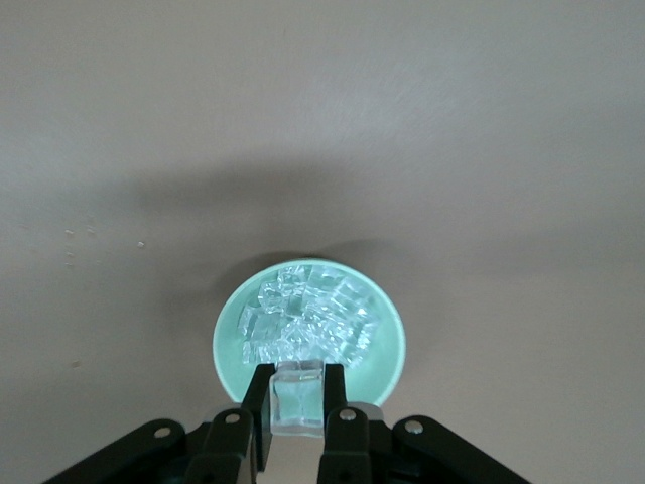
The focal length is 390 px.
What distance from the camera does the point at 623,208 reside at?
304 mm

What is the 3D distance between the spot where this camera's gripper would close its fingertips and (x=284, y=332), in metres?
0.134

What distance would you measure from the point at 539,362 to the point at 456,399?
7.9 centimetres

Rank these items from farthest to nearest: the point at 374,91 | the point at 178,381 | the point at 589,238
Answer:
the point at 178,381 → the point at 589,238 → the point at 374,91

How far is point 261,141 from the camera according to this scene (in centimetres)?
29.0

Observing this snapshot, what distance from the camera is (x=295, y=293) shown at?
28.8cm

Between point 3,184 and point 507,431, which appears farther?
point 507,431

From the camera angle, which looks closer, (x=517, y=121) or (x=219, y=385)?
(x=517, y=121)

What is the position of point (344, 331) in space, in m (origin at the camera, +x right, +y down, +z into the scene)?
(0.015, 0.066, 0.295)

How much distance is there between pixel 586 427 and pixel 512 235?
19.9 cm

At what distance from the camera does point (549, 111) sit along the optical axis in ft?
0.941

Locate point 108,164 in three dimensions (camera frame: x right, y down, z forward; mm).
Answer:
(-164, -60, 293)

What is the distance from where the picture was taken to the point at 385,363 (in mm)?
285

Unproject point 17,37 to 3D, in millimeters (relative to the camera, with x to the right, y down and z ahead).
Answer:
(-215, -144, 271)

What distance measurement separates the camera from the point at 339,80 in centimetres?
28.0

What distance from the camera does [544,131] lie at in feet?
0.952

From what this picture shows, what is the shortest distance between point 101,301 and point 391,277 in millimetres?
238

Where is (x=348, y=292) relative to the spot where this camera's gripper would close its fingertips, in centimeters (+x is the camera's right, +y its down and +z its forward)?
(2.8, -2.4, 12.1)

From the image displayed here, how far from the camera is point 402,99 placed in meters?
0.284

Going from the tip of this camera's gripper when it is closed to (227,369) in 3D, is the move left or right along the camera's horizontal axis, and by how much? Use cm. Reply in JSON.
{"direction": "left", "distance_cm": 6.2}

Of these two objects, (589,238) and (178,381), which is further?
(178,381)

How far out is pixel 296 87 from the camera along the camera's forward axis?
11.08 inches

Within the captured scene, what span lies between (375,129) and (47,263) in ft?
0.916

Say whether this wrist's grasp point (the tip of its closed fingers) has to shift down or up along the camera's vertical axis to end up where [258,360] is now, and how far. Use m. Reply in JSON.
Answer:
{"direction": "down", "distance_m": 0.031}

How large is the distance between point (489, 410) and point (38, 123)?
17.07 inches

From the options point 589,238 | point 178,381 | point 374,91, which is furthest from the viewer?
point 178,381

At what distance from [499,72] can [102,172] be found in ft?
0.997
